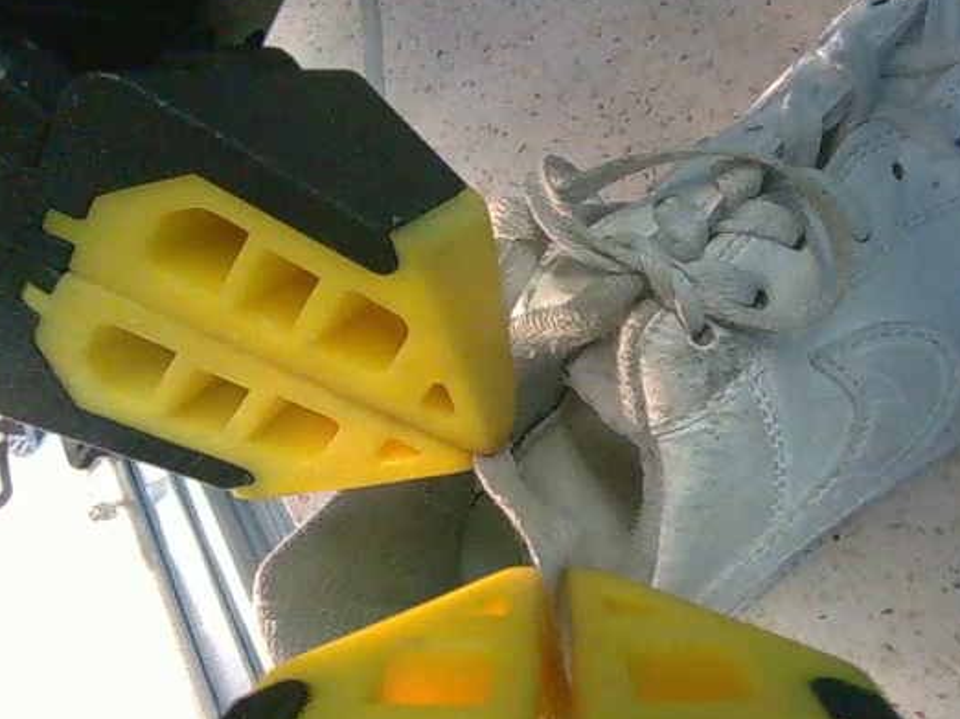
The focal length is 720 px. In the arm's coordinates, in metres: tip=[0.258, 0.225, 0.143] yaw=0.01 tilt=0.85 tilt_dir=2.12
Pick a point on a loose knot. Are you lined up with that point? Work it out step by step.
Loose knot: pixel (683, 247)
Going straight down, the gripper lands at: (690, 575)
Offset right in the picture ≈ 0.010 m
Offset up in the picture ≈ 0.056 m
Picture right, in the arm's axes = (cos(yaw), sin(yaw)) = (cos(0.01), sin(0.01)) = (1.000, 0.010)
Picture up, in the arm's axes = (-sin(yaw), cos(yaw)) = (-0.010, 1.000)
Move = offset right * picture right + offset up * picture up = 0.010 * (1.000, 0.010) + 0.056 * (-0.010, 1.000) = (0.009, 0.056) m
Target = tip + move = (0.258, 0.225) + (0.009, 0.056) = (0.267, 0.281) m
Distance to move = sqrt(0.009^2 + 0.056^2) = 0.057 m
Lined up (within 0.02 m)? 0.057 >= 0.02, so no
